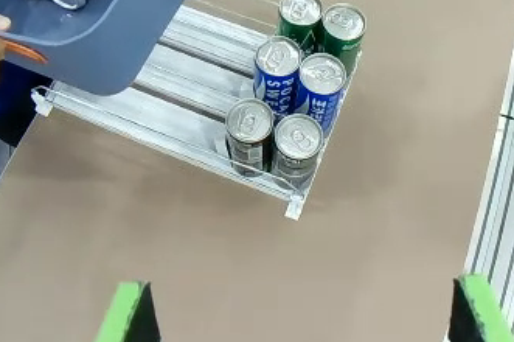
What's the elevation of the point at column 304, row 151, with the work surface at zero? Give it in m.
Approx. 0.124 metres.
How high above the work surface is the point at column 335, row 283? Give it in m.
Approx. 0.000 metres.
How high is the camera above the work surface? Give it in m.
Approx. 0.662 metres.
